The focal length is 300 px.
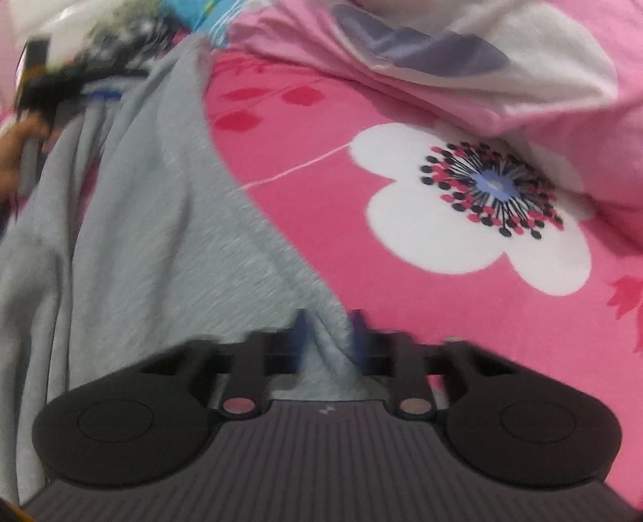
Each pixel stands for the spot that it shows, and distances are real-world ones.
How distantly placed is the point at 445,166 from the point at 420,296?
0.448 ft

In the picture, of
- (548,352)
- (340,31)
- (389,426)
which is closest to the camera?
(389,426)

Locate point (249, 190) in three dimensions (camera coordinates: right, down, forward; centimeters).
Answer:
(-6.0, -4.7, 22.6)

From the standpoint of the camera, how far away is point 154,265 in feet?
0.525

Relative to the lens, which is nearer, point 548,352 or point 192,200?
point 548,352

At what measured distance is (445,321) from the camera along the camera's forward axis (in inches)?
6.54

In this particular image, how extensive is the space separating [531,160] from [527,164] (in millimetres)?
15

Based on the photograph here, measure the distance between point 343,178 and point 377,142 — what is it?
0.062 meters

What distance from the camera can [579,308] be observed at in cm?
16.8

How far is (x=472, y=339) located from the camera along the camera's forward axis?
0.158 meters

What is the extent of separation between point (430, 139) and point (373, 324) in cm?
20.2

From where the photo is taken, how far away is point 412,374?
70mm

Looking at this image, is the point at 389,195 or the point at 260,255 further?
the point at 389,195

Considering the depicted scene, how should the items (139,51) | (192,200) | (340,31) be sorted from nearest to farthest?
(192,200) → (340,31) → (139,51)

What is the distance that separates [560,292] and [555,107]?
0.481 ft

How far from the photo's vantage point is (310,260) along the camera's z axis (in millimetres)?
187

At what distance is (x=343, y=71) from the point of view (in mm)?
336

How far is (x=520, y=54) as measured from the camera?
0.551ft

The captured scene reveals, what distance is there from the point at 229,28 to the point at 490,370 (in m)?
0.617

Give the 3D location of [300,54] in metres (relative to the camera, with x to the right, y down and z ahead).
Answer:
(-0.037, -0.281, 0.364)

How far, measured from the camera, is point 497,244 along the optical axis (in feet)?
0.656

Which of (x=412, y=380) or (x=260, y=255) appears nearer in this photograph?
(x=412, y=380)

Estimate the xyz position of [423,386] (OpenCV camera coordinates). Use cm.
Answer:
(2.3, 3.3, 6.4)
